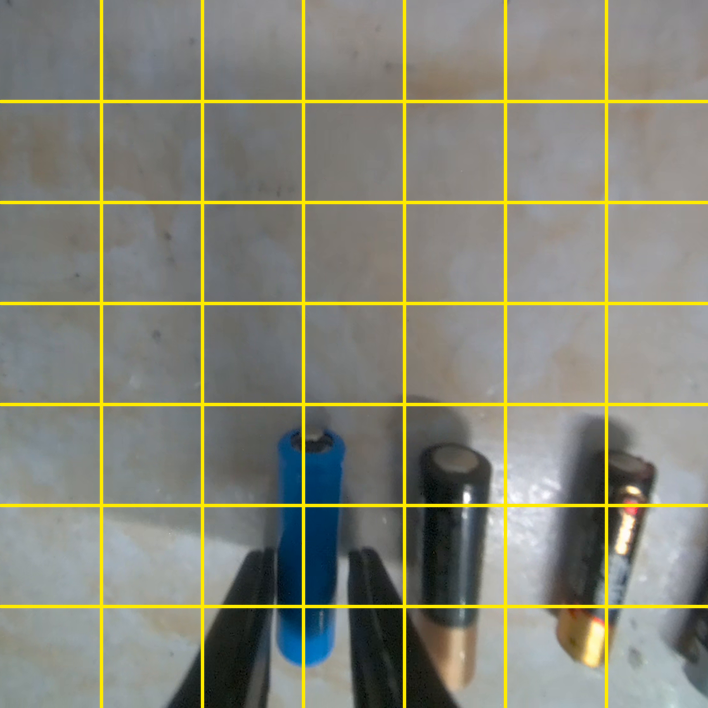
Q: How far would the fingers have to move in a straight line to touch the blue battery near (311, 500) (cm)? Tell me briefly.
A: The separation between the fingertips and the blue battery near (311, 500) measures 2.1cm.
